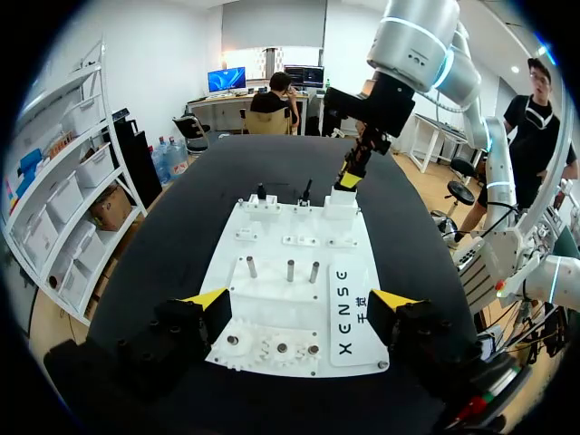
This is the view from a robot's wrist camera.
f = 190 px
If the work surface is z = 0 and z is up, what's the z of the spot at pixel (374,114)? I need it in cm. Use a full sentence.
Measured up from the work surface, the spot at pixel (374,114) is at 20.8 cm.
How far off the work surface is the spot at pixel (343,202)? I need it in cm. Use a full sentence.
The spot at pixel (343,202) is 3.9 cm above the work surface.
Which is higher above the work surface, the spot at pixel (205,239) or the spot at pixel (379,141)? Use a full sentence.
The one that's higher is the spot at pixel (379,141).
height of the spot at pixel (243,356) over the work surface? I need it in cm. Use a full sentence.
Measured up from the work surface, the spot at pixel (243,356) is at 1.7 cm.
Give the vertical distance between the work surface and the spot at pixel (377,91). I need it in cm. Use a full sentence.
Measured up from the work surface, the spot at pixel (377,91) is at 23.9 cm.
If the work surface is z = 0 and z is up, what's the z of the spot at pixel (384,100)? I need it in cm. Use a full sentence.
Measured up from the work surface, the spot at pixel (384,100) is at 22.9 cm.
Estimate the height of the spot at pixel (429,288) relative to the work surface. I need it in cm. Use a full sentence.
Relative to the work surface, the height of the spot at pixel (429,288) is 0.0 cm.
